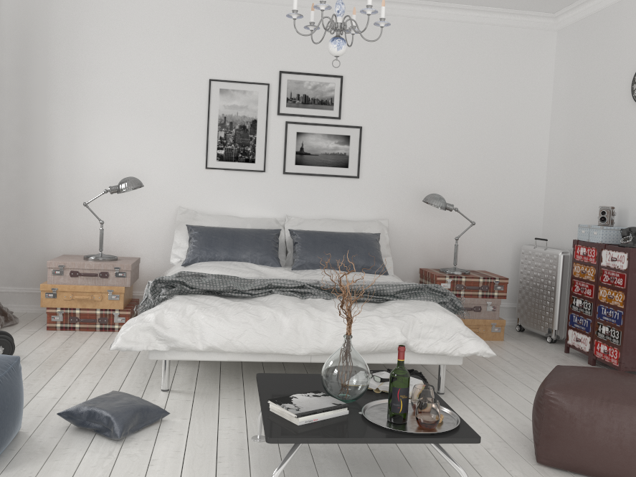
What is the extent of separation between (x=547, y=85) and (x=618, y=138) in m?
1.28

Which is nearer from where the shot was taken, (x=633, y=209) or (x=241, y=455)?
(x=241, y=455)

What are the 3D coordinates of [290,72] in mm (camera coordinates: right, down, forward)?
(-251, -1529, 5824)

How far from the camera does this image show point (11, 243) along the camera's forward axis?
561 centimetres

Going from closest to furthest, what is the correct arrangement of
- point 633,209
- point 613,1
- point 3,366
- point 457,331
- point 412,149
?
point 3,366 → point 457,331 → point 633,209 → point 613,1 → point 412,149

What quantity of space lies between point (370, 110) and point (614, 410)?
12.6 ft

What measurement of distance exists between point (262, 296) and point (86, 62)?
2974mm

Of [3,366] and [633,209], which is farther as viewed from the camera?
[633,209]

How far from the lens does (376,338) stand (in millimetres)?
3676

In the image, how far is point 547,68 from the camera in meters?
6.18

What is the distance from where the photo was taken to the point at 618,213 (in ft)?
16.7

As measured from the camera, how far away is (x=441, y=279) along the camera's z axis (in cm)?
545

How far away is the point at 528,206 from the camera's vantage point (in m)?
6.26

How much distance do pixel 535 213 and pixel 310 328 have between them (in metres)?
3.49

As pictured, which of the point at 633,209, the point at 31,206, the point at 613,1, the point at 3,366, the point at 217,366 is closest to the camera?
the point at 3,366

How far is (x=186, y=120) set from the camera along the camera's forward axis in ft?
18.8

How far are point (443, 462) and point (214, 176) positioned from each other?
3.62 meters

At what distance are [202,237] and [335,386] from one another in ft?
9.47

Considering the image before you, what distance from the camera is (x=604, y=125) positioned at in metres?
5.33

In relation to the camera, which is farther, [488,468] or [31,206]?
[31,206]

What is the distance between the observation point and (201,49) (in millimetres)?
5709

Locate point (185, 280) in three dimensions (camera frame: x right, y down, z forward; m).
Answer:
(-0.82, 0.26, 3.95)

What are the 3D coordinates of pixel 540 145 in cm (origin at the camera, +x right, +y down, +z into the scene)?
(218, -91, 623)
